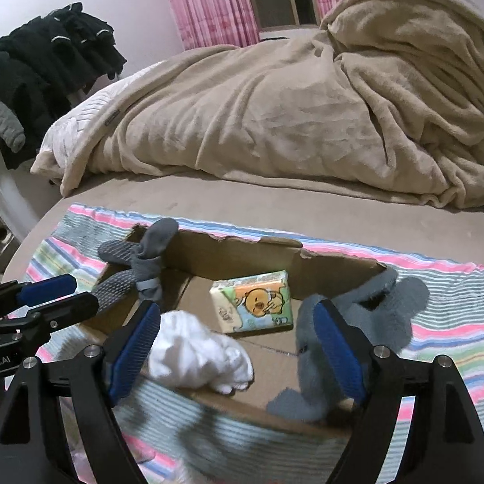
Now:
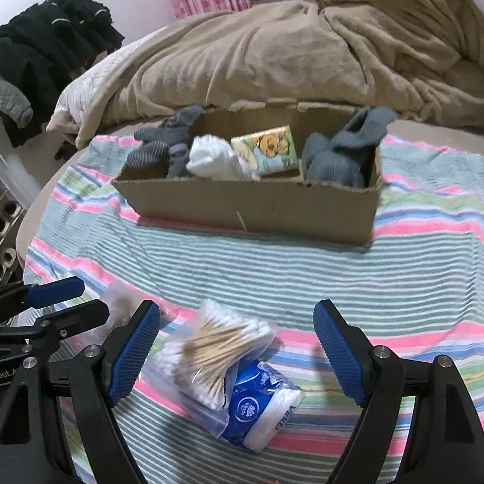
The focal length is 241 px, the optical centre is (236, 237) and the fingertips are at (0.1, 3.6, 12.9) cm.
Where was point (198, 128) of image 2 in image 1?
[173, 251]
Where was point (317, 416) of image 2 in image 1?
out of view
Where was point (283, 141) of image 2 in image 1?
[276, 299]
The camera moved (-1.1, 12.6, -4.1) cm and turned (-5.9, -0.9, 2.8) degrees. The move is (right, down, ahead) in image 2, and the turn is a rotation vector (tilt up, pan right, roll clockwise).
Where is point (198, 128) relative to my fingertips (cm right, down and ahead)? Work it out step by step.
Match in image 1: (173, 251)
Lens distortion: too large to triangulate
Depth by eye ~ 27.6 cm
Right of the camera ~ -4.8 cm
Down from the camera ~ -13.5 cm
Offset = (right, down, depth) - fingertips = (-4.8, -13.5, 27.6) - (0.1, 3.6, 12.9) = (-4.9, -17.1, 14.7) cm
Would closing now pinch that exact spot? no
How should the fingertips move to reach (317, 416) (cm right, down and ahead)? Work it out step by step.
Match in image 1: out of view, so can't triangulate
Depth by eye ~ 11.3 cm
Right of the camera ~ 5.0 cm
Down from the camera ~ 11.1 cm
Offset = (right, down, depth) - fingertips = (5.0, 11.1, 11.3) - (0.1, 3.6, 12.9) = (4.9, 7.5, -1.6) cm
Would closing now pinch that exact spot? no
